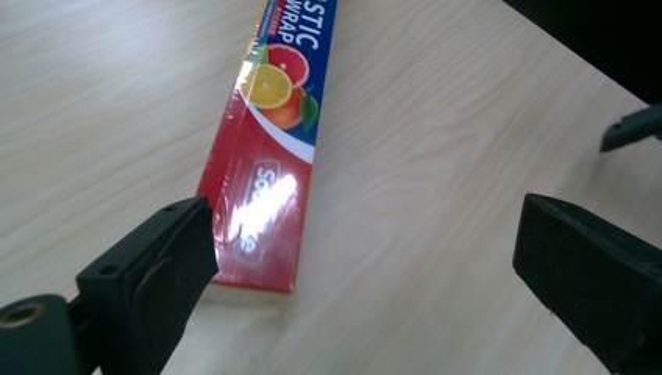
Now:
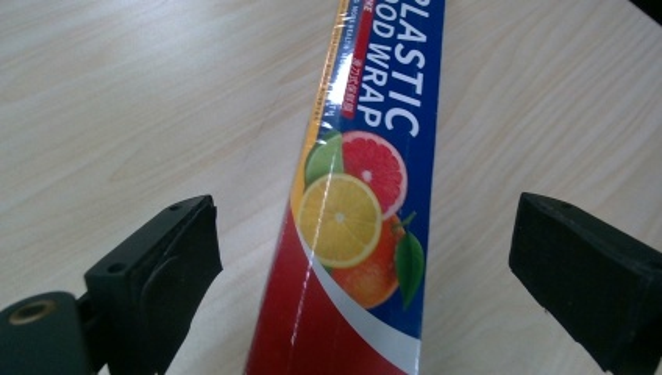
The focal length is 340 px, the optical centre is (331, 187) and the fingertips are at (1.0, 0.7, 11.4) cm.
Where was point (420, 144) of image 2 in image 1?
[319, 53]
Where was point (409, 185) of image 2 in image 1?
[310, 72]
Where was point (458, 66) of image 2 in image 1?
[367, 35]
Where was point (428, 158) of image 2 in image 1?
[324, 61]
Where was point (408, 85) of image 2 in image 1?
[312, 22]
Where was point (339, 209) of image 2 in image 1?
[265, 81]
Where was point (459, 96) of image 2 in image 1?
[367, 53]
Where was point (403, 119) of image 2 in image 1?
[308, 40]
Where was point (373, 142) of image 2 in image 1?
[288, 50]
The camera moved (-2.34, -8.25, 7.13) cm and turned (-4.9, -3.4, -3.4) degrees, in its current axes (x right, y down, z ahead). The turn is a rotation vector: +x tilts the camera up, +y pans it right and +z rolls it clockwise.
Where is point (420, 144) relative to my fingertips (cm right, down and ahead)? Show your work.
Match in image 1: (319, 53)
Lens distortion: small
Without the rotation = (319, 53) rotated by (4.9, 3.4, 3.4) degrees = (348, 18)
Shift in y = 18 − 144 = -126 px
Pixels from centre = 18 − 187 = -169 px
Depth = (focal length × move down − pixels from centre × move ahead) / shift = (340 × (-8.25) − (-169) × 7.13) / (-126) = (-2805 − (-1204.97)) / (-126) = -1600.03 / (-126) = 12.7 cm
Right of the camera = (x − centre x) × depth / focal length = (420 − 331) × 12.7 / 340 = 3.3 cm
Down from the camera = (y − centre y) × depth / focal length = (144 − 187) × 12.7 / 340 = -1.6 cm
From the fingertips = (right, down, depth) − fingertips = (3.3, -1.6, 12.7) − (1.0, 0.7, 11.4) = (2.3, -2.3, 1.3) cm
Between the fingers? no
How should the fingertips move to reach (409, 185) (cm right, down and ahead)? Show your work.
Match in image 1: (310, 72)
Lens distortion: small
Without the rotation = (310, 72) rotated by (4.9, 3.4, 3.4) degrees = (338, 38)
Shift in y = 38 − 185 = -147 px
Pixels from centre = 38 − 187 = -149 px
Depth = (focal length × move down − pixels from centre × move ahead) / shift = (340 × (-8.25) − (-149) × 7.13) / (-147) = (-2805 − (-1062.37)) / (-147) = -1742.63 / (-147) = 11.9 cm
Right of the camera = (x − centre x) × depth / focal length = (409 − 331) × 11.9 / 340 = 2.7 cm
Down from the camera = (y − centre y) × depth / focal length = (185 − 187) × 11.9 / 340 = -0.1 cm
From the fingertips = (right, down, depth) − fingertips = (2.7, -0.1, 11.9) − (1.0, 0.7, 11.4) = (1.7, -0.8, 0.5) cm
Between the fingers? maybe
